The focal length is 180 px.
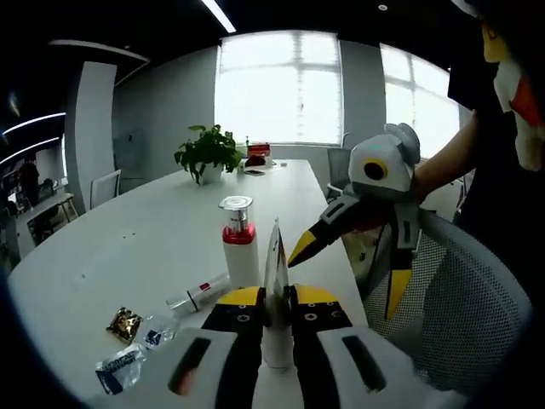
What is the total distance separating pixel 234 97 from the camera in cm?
220.0

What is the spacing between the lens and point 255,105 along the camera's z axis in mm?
2231

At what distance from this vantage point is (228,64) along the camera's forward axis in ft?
6.58

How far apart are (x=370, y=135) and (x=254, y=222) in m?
2.36

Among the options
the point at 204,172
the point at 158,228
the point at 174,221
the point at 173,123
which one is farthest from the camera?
the point at 173,123

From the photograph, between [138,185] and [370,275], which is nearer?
[370,275]

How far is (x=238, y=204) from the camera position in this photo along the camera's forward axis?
20.4 centimetres

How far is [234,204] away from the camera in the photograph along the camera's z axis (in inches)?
8.08

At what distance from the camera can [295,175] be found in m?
1.11

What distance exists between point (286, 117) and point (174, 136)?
5.739ft

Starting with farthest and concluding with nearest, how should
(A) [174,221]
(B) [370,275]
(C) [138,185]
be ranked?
(C) [138,185], (A) [174,221], (B) [370,275]

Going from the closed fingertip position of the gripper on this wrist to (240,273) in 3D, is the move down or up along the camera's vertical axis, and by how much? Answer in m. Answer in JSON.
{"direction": "down", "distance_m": 0.042}

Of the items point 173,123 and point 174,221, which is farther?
point 173,123

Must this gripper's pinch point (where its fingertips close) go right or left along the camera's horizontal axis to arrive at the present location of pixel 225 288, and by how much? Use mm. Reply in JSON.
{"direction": "left", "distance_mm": 78}

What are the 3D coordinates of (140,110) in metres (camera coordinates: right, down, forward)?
(-2.412, -1.660, 2.183)

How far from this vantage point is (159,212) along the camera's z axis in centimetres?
57.9

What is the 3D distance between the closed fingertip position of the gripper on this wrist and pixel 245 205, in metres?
0.10

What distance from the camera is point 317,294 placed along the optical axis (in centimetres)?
8.8

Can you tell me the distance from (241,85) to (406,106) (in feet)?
8.23

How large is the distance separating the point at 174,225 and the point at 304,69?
2.55 m

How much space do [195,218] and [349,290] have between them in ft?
1.60

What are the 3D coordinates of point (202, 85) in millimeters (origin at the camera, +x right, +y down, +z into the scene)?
(-1109, -1757, 2087)

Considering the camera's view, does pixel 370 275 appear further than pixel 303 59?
No

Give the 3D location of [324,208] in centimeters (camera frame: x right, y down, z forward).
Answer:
(16.7, 1.5, 62.4)

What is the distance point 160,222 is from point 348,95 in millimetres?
2550

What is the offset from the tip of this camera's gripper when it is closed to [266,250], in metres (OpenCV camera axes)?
(-0.019, 0.054, 0.269)

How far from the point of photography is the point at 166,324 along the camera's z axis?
0.19m
